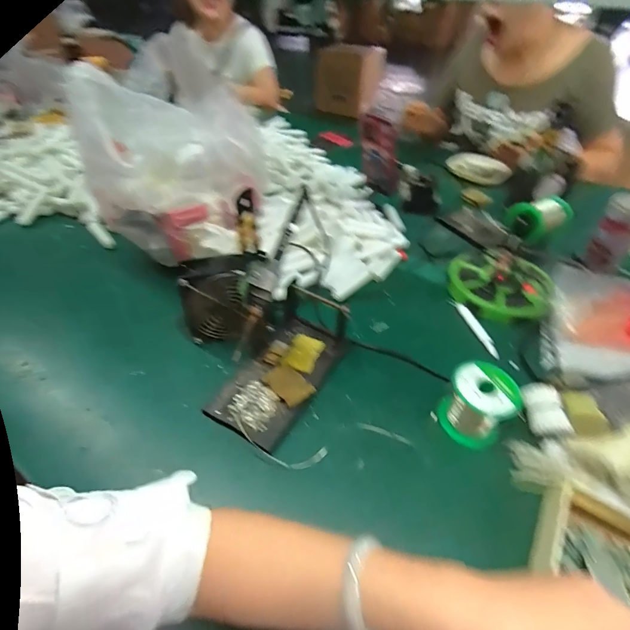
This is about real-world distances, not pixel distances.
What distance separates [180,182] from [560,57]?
899 mm

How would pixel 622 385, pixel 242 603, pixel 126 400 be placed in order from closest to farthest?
1. pixel 242 603
2. pixel 622 385
3. pixel 126 400

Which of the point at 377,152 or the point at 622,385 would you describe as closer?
the point at 622,385

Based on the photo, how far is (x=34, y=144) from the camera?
70.0cm

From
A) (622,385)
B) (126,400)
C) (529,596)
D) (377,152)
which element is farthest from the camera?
(126,400)

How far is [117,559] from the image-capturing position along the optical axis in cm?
22.4

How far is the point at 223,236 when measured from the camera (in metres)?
0.584

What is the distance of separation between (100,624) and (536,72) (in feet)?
3.940

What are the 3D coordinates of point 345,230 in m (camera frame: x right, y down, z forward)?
(0.055, -0.150, 0.653)

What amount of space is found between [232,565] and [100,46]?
5.754 feet

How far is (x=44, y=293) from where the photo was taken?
28.48 inches

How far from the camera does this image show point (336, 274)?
626mm

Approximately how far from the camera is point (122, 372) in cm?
82.9

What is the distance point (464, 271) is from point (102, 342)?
74.2 centimetres

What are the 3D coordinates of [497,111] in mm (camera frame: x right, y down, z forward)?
(442, -495, 893)

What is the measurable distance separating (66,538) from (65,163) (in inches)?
27.81

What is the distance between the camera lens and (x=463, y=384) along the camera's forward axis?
1.336ft

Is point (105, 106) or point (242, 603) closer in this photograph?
point (242, 603)

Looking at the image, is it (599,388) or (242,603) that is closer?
(242,603)

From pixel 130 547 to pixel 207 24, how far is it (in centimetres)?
124.3

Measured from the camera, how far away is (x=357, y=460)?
1.340 feet

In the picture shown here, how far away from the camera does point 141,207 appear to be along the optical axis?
0.520m

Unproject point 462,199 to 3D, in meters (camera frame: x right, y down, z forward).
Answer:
(0.345, -0.270, 0.858)
